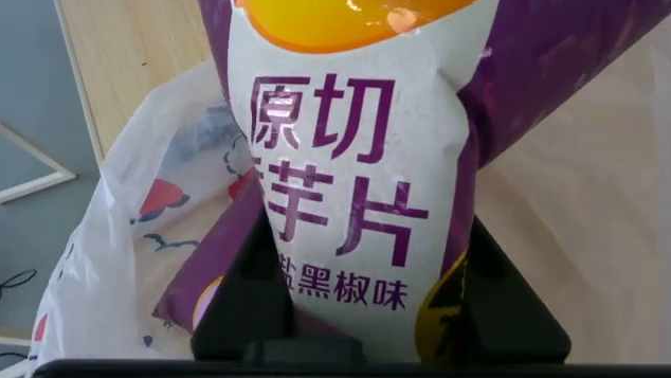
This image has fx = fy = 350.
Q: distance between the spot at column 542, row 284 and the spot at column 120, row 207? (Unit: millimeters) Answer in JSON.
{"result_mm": 248}
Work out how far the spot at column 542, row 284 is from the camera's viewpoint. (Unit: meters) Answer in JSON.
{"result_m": 0.206}
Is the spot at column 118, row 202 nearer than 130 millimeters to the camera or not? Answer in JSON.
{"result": false}
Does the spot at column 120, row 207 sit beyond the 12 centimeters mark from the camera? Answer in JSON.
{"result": true}
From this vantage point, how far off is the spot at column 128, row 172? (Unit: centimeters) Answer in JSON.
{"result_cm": 19.4}
